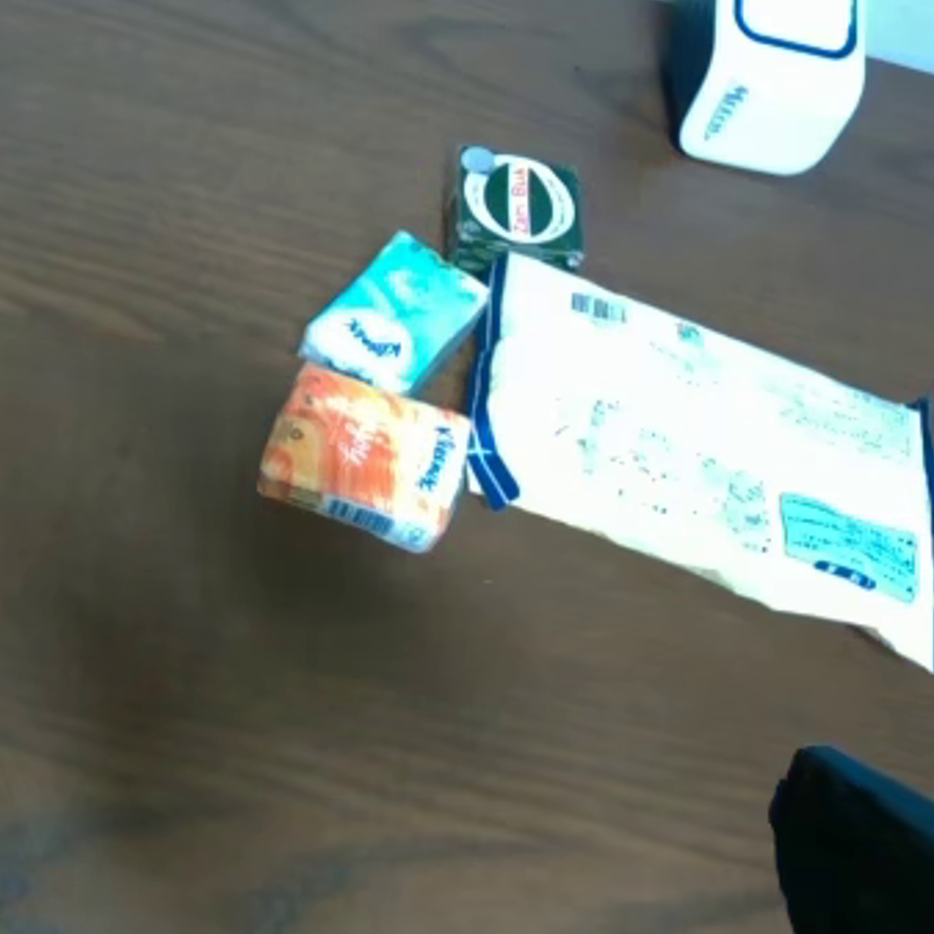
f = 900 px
Does the light-blue packet measure less than 0.024 metres from side to side? Reply YES or NO. NO.
